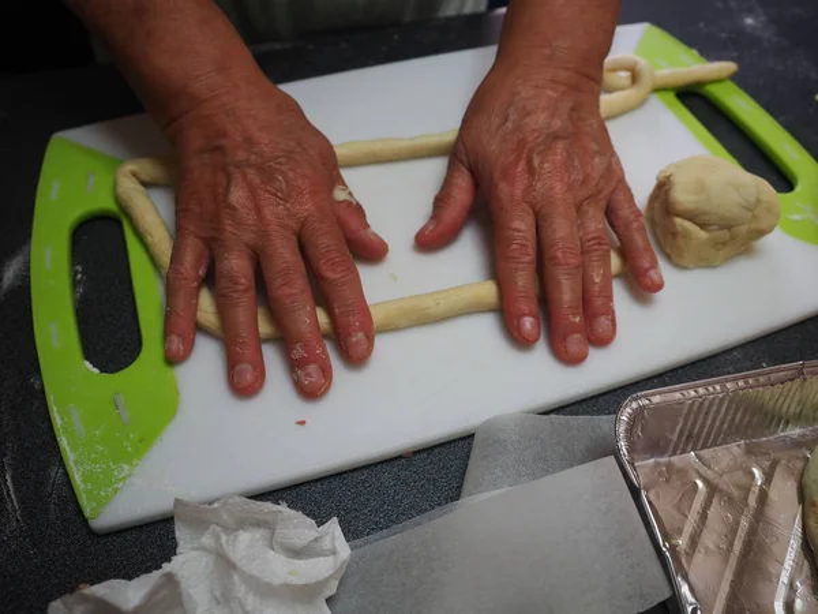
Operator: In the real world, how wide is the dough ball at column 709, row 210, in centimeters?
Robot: 7.9
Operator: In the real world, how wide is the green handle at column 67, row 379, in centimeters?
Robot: 6.9
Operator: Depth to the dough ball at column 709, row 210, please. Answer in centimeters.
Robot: 64.6
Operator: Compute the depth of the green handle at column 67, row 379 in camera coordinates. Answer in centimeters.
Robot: 61.4
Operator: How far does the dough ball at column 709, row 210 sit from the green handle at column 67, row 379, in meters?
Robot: 0.379
